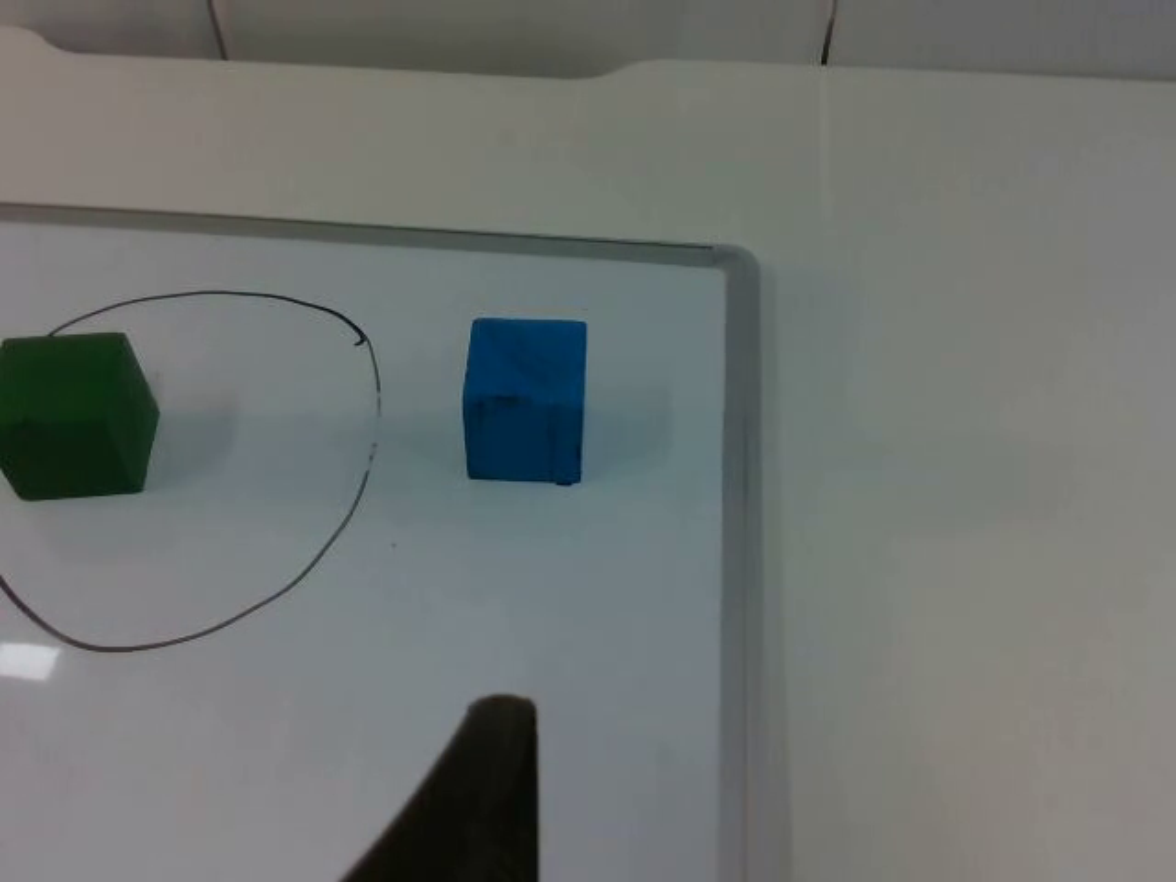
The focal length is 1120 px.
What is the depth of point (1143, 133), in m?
0.656
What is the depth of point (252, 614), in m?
0.442
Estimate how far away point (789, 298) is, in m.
0.563
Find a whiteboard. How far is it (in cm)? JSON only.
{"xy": [250, 752], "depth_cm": 40.3}
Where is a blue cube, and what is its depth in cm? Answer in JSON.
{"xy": [524, 368], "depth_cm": 45.8}
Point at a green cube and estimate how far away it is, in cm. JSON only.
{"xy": [79, 414], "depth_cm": 44.1}
